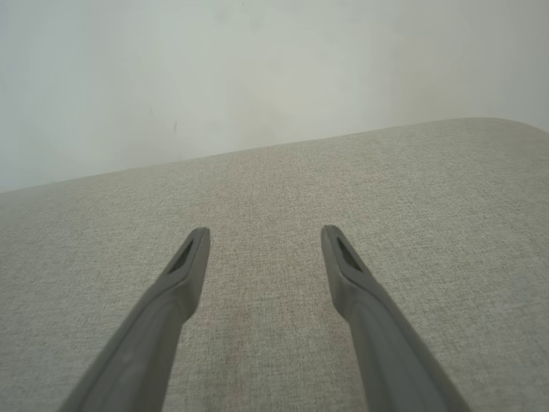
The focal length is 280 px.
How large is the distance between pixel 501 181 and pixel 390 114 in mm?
331

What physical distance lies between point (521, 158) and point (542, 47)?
37.8 cm

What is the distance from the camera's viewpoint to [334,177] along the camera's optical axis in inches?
9.78

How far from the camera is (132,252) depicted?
0.194 metres

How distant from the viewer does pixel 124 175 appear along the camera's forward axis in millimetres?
327

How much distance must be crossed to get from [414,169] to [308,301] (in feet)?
0.554

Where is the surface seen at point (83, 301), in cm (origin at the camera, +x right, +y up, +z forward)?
(-11.4, -5.7, 16.1)

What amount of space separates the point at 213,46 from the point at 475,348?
496 millimetres

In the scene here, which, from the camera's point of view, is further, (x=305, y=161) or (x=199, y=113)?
(x=199, y=113)

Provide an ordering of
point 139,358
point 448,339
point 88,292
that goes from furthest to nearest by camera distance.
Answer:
point 88,292 > point 448,339 > point 139,358

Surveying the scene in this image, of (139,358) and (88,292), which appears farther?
(88,292)

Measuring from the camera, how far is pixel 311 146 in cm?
32.1

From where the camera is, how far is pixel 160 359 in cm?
6.4

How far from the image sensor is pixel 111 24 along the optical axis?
43.4cm

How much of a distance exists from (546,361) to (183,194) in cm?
26.0

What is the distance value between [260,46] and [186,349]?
457 mm

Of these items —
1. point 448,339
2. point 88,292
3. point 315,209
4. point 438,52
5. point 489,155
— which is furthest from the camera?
point 438,52

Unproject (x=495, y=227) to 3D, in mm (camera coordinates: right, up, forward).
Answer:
(139, -13, 172)

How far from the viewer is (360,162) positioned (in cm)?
27.2

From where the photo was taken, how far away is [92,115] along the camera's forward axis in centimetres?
49.7

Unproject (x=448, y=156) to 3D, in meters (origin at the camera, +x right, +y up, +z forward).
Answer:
(0.163, 0.046, 0.264)

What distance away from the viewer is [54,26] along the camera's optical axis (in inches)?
16.95
